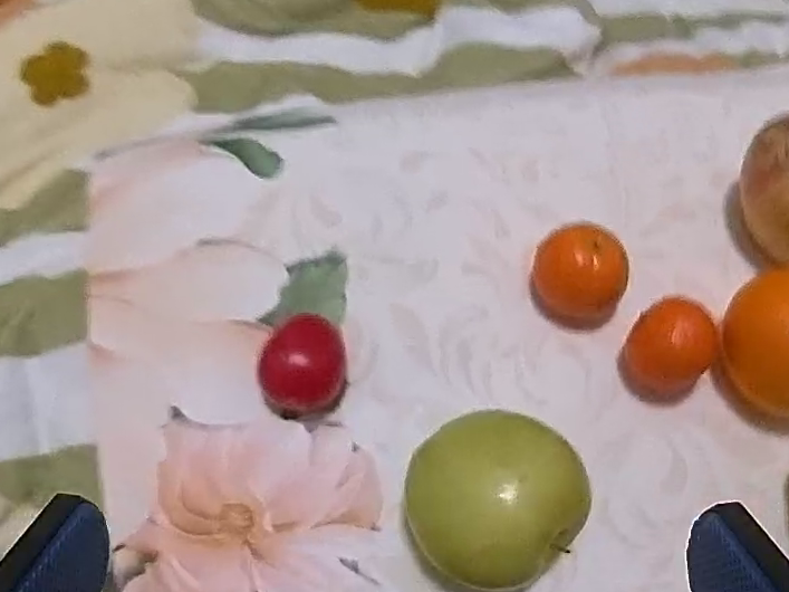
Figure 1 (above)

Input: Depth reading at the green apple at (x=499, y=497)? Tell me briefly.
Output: Approximately 18.2 centimeters.
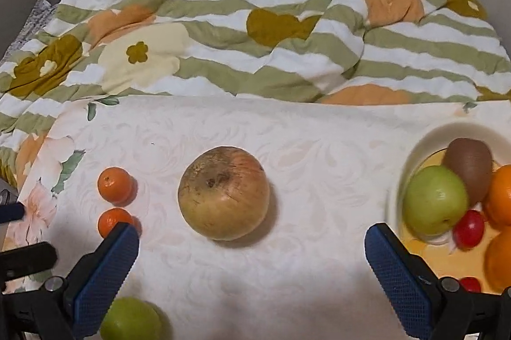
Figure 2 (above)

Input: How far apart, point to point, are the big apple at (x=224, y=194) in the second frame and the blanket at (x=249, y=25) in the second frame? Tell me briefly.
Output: Roughly 53.8 centimeters in a straight line.
